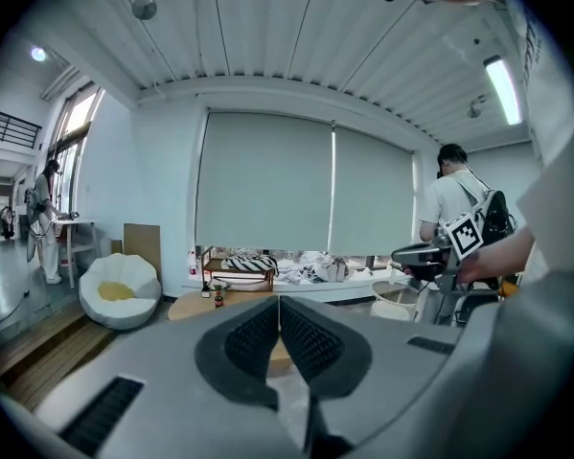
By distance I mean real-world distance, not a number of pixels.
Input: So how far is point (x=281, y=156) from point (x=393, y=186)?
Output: 1.86 m.
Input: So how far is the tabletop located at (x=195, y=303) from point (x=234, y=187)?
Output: 1.30 m.
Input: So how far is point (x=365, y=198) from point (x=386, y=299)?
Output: 1.37 m.
